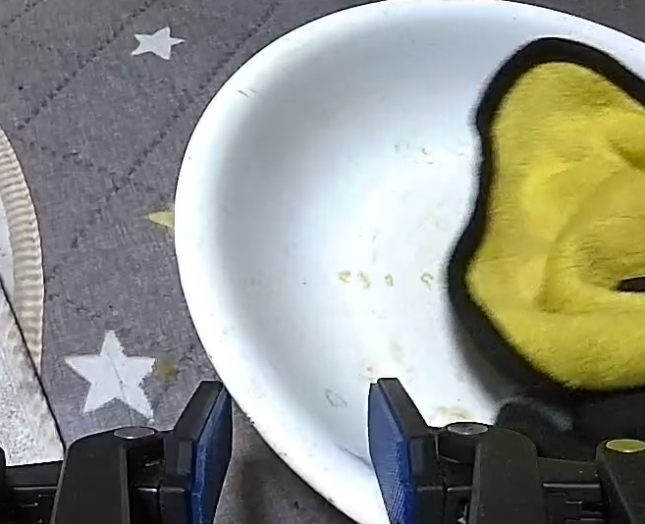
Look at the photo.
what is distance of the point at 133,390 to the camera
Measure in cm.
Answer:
20.2
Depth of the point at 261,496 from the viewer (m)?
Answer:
0.185
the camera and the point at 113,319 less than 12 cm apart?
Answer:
No
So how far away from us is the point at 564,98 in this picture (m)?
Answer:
0.251
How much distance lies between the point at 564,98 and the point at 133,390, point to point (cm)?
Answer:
17.8
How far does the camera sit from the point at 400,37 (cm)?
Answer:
26.2
